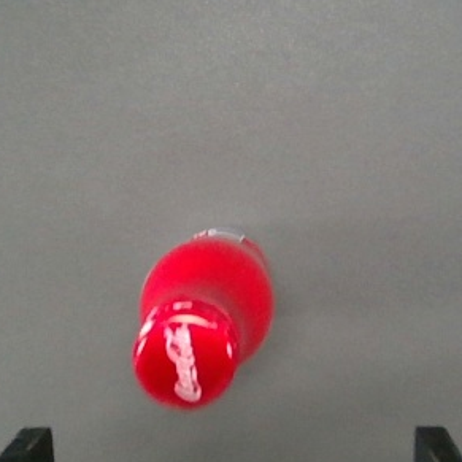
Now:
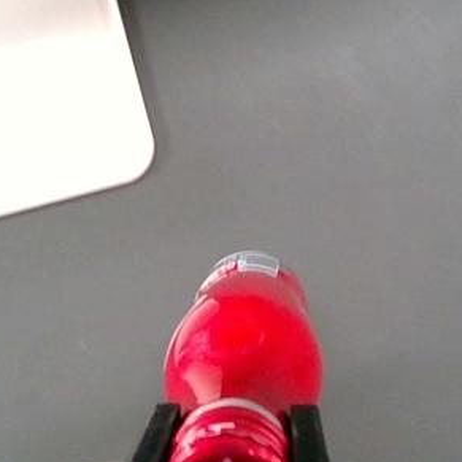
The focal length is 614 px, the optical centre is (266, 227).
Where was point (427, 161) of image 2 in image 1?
[167, 4]
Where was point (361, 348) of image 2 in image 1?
[93, 328]
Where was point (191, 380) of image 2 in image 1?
moved
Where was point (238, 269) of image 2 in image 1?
moved
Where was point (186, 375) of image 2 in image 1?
moved
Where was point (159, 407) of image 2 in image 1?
on the gripper
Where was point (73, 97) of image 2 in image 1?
out of view
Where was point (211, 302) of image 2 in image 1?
moved
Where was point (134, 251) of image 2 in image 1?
out of view
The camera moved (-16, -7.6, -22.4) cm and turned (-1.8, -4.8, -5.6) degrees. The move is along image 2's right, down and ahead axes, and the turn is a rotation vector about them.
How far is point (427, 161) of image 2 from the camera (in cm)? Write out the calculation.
Same point in image 1: (167, 4)
Lens distortion: small
With the camera's turn undone = (167, 4) rotated by (1.8, 4.8, 5.6) degrees = (241, -22)
Disparity in x = 241 - 427 = -186 px
Pixels from centre = 241 - 266 = -25 px
Depth = (focal length * move right - pixels from centre * move ahead) / disparity = (614 * (-16) - (-25) * (-22.4)) / (-186) = (-9824 - 560) / (-186) = -10384 / (-186) = 55.8 cm
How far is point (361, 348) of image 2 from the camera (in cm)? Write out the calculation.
Same point in image 1: (93, 328)
Lens distortion: small
With the camera's turn undone = (93, 328) rotated by (1.8, 4.8, 5.6) degrees = (140, 292)
Disparity in x = 140 - 361 = -221 px
Pixels from centre = 140 - 266 = -126 px
Depth = (focal length * move right - pixels from centre * move ahead) / disparity = (614 * (-16) - (-126) * (-22.4)) / (-221) = (-9824 - 2822.4) / (-221) = -12646.4 / (-221) = 57.2 cm
